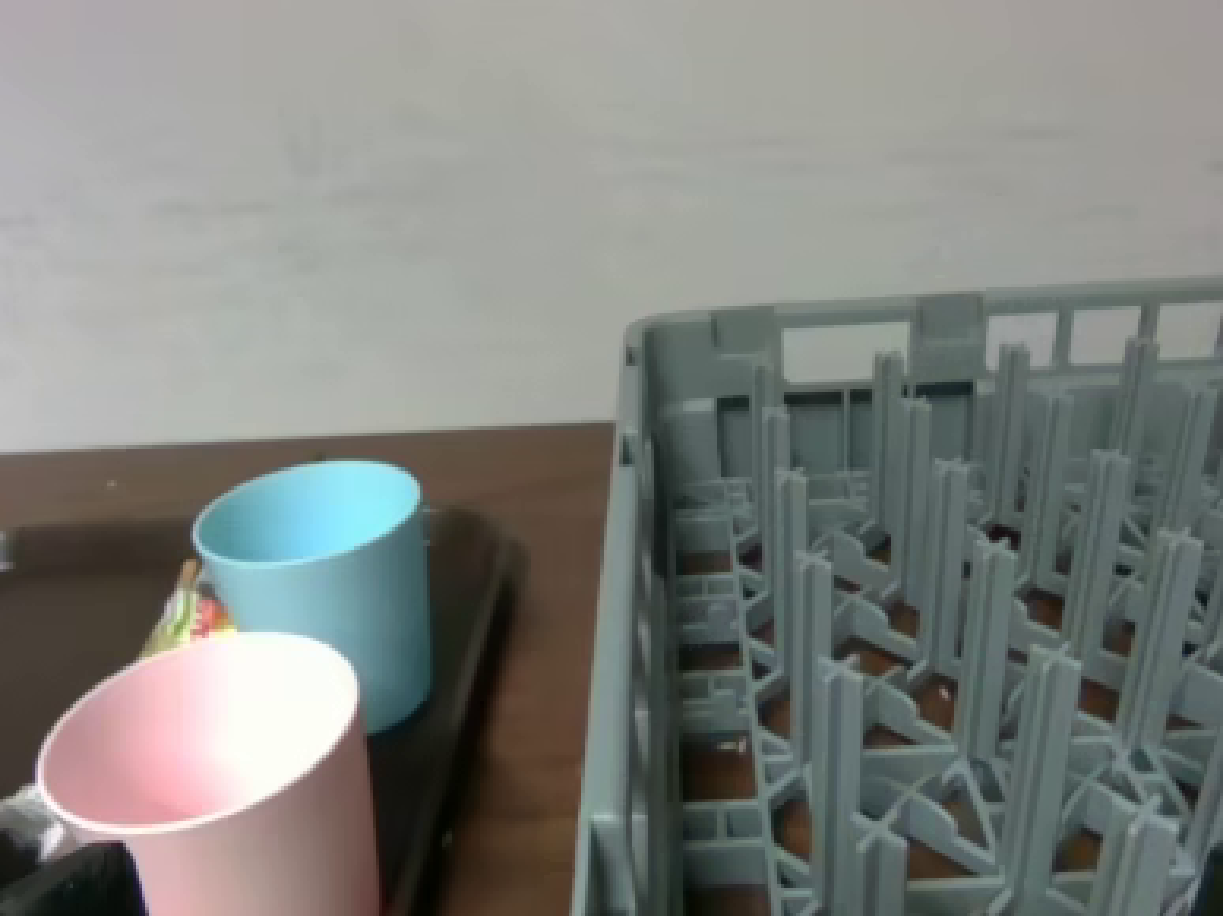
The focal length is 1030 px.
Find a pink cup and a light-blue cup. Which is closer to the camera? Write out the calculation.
Pink cup: at (200, 765), depth ~ 29.1 cm
Light-blue cup: at (308, 513), depth ~ 38.0 cm
Comparison: 29.1 < 38.0
Closer: pink cup
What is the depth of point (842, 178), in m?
0.551
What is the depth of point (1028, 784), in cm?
27.3
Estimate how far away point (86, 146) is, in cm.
55.9
